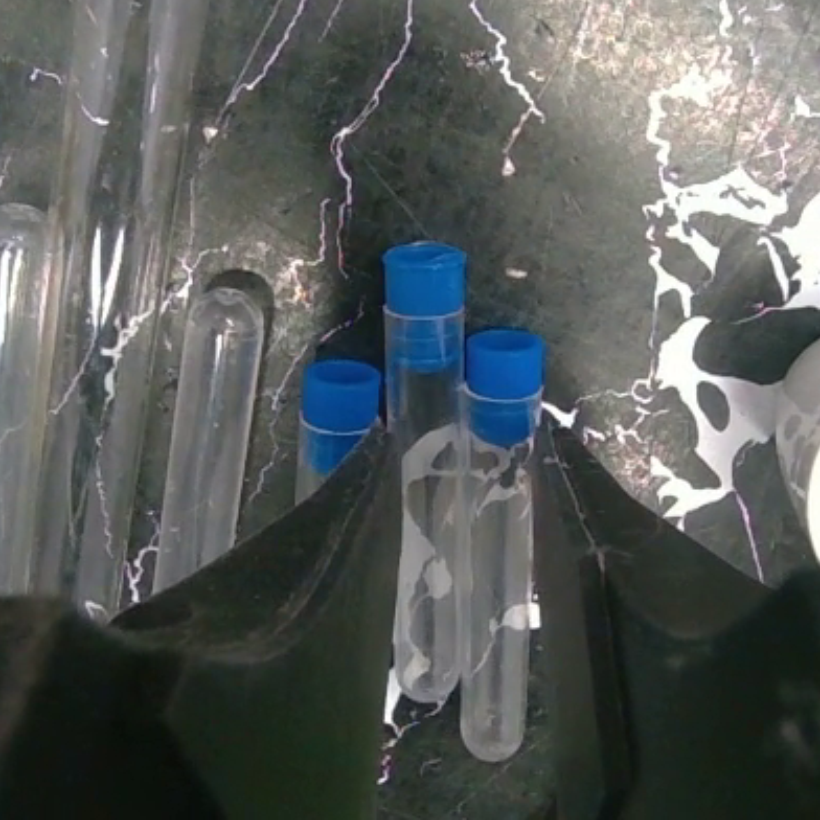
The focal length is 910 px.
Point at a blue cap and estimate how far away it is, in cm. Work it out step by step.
Pixel: (425, 264)
Opposite edges: (385, 279), (463, 279)
Size in the image = 463 − 385 = 78 px
Actual size ≈ 1.2 cm
Depth = focal length × actual size / size in the image = 910 × 1.2 / 78 = 14.0 cm
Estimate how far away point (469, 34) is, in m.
0.141
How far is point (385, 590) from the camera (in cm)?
11.4
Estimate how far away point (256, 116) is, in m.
0.143
